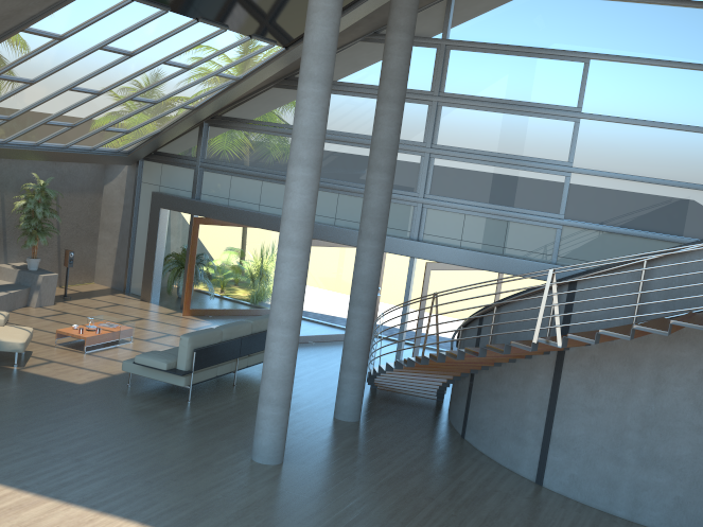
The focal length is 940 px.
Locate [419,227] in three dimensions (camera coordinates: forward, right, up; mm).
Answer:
(16601, 1199, 635)

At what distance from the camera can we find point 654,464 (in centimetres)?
1046

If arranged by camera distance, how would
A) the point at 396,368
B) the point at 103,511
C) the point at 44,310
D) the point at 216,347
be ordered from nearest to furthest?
the point at 103,511 < the point at 396,368 < the point at 216,347 < the point at 44,310

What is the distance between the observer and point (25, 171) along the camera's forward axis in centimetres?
1831

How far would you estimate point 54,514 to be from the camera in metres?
8.78

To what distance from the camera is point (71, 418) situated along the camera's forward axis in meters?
11.6

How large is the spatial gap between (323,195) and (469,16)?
4.11 metres

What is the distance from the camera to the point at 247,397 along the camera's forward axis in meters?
13.5

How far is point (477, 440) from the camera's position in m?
12.5

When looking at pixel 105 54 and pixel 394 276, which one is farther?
pixel 394 276

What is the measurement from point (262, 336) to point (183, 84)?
4692mm

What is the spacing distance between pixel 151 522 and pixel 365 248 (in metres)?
5.10

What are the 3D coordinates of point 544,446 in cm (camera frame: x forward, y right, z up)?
(1138, 235, -223)

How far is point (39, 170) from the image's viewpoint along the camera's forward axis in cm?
1866

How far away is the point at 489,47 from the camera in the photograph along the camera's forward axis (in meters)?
15.9

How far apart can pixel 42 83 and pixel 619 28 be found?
906 centimetres

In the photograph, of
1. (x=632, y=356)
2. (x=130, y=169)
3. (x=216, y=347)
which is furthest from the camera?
(x=130, y=169)

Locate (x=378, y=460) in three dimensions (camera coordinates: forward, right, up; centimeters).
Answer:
(1154, 33, -243)

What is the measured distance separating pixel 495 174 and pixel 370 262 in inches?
168

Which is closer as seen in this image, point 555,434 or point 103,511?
point 103,511

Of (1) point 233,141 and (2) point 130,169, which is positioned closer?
(1) point 233,141

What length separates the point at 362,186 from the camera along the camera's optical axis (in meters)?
17.1

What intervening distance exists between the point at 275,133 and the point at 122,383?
21.0ft
